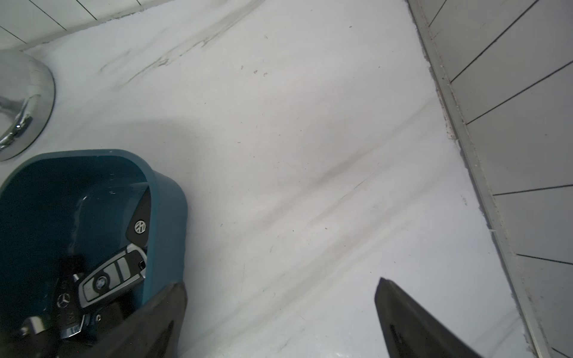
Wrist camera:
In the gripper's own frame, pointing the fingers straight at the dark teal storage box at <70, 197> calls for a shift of 24.1 cm to the left and 3.2 cm down.
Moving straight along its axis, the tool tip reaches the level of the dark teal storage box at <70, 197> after 13.2 cm.
